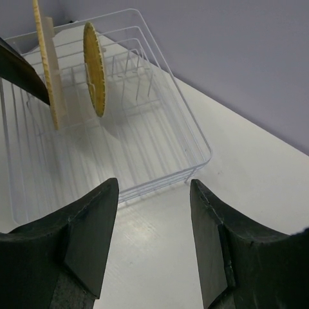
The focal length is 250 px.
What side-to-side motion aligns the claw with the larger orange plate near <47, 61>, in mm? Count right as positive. -163
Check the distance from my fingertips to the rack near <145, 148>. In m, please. 0.376
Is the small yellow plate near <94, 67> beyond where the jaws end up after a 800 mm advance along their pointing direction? No.
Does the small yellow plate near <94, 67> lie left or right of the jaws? left
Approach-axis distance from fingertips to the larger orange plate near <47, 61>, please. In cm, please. 25.3
